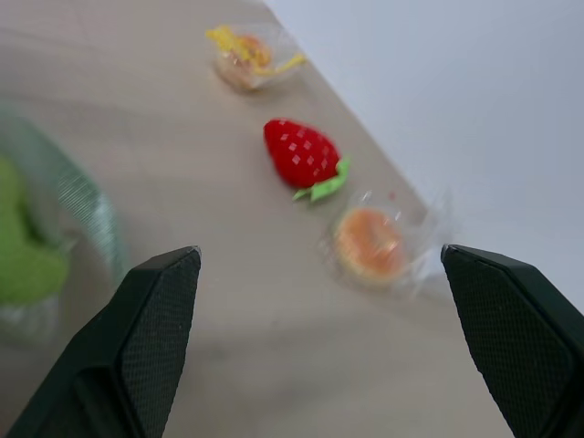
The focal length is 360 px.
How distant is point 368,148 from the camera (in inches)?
22.42

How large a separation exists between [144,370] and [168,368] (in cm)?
1.1

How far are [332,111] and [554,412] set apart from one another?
573 millimetres

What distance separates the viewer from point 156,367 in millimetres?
69

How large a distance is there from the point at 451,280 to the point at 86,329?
0.087 meters

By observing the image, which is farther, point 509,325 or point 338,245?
point 338,245

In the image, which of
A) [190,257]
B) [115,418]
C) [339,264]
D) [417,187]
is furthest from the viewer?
[417,187]

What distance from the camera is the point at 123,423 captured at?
2.42 inches

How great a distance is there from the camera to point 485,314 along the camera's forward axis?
3.17 inches

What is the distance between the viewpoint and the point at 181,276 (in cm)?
8.6

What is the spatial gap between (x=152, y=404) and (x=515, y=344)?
7.1 cm

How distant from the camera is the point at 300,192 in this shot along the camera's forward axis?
16.31 inches

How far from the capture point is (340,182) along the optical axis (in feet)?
1.433

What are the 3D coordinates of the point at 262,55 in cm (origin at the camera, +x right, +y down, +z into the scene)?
(-3.5, -22.7, 49.9)

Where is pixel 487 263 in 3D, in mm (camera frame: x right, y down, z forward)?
(45, 10, 80)

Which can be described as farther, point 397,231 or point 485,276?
point 397,231

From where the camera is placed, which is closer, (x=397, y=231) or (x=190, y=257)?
(x=190, y=257)

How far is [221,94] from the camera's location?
1.576 ft

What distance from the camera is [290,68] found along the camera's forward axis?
510 millimetres

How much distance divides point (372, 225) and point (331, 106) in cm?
29.4

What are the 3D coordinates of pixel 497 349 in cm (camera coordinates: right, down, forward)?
(4.5, 2.8, 7.6)

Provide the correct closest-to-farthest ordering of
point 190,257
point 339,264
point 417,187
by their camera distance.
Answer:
point 190,257, point 339,264, point 417,187

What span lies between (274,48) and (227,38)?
66 millimetres
